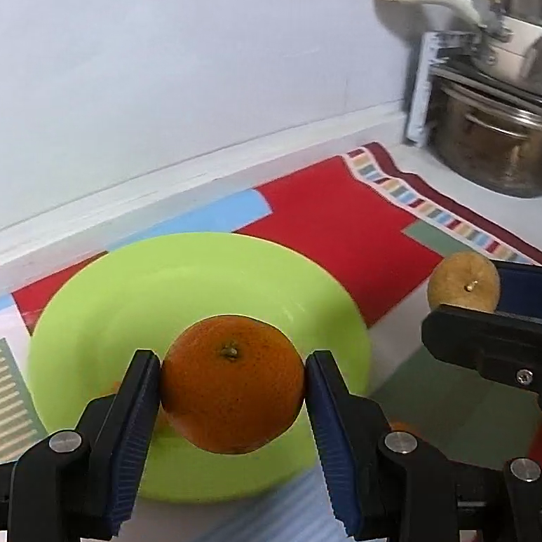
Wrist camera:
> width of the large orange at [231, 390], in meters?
0.037 meters
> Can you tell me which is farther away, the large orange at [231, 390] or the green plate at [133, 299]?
the green plate
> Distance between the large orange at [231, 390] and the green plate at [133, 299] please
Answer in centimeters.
21.5 centimeters
